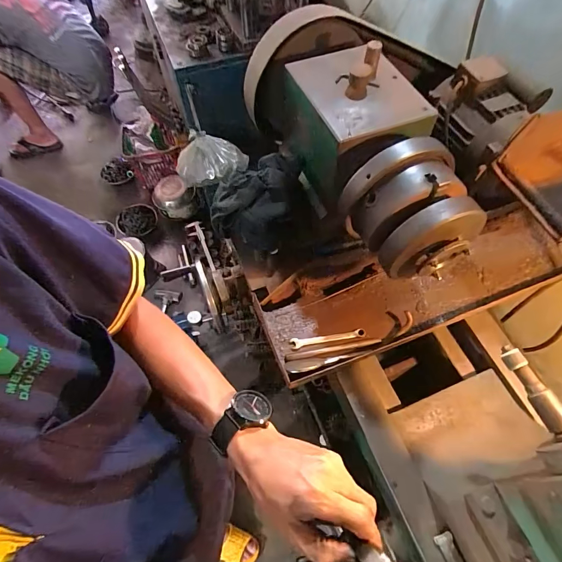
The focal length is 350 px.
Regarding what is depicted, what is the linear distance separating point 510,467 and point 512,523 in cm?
7.0

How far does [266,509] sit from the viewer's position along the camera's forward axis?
11.67 inches

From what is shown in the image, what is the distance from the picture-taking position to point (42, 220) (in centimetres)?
26.5

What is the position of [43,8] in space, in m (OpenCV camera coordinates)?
(-1.116, -1.282, 1.659)

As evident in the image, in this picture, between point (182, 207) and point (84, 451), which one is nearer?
point (84, 451)

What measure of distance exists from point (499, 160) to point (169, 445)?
629 millimetres

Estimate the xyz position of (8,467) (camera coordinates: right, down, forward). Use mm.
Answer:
(-167, 114, 216)

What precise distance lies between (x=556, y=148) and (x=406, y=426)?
53.4 cm

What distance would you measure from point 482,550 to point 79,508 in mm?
489

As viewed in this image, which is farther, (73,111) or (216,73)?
(73,111)

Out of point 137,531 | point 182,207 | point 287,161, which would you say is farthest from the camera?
point 182,207

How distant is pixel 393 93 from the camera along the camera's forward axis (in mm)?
550

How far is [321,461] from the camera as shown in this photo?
288 millimetres

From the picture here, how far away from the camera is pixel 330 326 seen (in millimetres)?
633

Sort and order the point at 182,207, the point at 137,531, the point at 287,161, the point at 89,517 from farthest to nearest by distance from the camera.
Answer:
the point at 182,207 > the point at 287,161 > the point at 137,531 > the point at 89,517

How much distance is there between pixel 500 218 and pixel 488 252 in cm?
9.2

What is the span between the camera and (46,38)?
1677mm

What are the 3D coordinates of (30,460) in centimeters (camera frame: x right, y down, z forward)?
(-16.3, 11.7, 23.0)

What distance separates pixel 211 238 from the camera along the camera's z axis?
1.560 m

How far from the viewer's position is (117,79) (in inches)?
82.14

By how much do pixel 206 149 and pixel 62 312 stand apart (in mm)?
976

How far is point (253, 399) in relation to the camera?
0.364 metres

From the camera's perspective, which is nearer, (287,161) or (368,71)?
(368,71)
